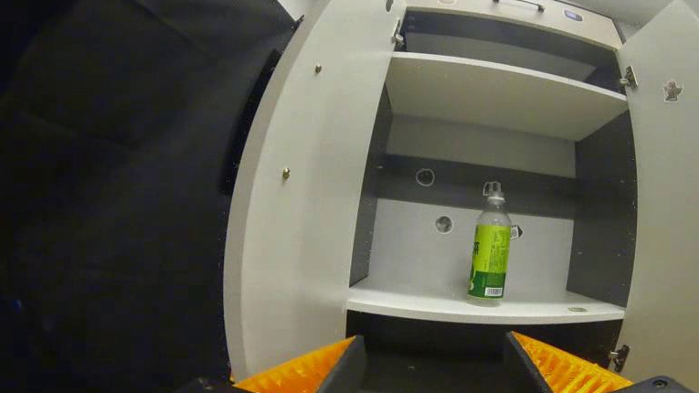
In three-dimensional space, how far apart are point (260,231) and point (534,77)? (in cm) 50.5
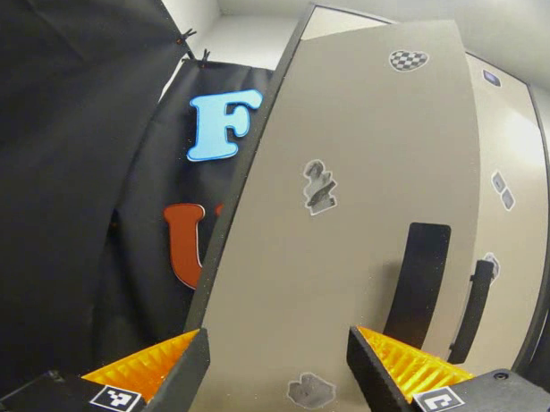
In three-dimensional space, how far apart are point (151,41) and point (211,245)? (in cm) 98.7
